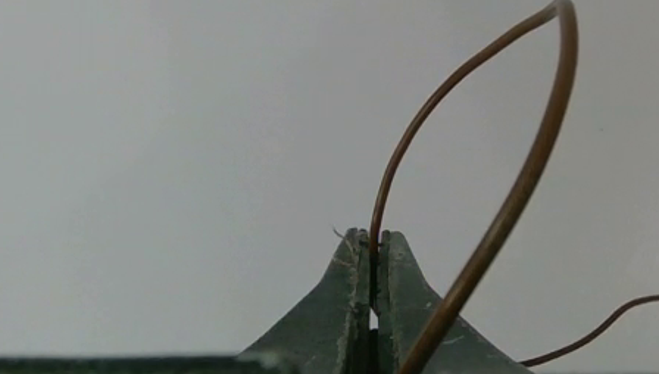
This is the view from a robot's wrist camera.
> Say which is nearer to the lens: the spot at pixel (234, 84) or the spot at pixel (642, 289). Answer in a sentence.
The spot at pixel (234, 84) and the spot at pixel (642, 289) differ in depth, and the closer of them is the spot at pixel (234, 84).
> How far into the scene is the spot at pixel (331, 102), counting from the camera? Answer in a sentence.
The spot at pixel (331, 102) appears at a camera distance of 490 mm.
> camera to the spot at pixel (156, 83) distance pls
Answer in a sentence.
The spot at pixel (156, 83) appears at a camera distance of 477 mm.
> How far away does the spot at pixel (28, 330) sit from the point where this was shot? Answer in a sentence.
In this image, the depth of the spot at pixel (28, 330) is roughly 515 mm.
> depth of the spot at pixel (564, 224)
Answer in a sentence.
The spot at pixel (564, 224) sits 530 mm from the camera.
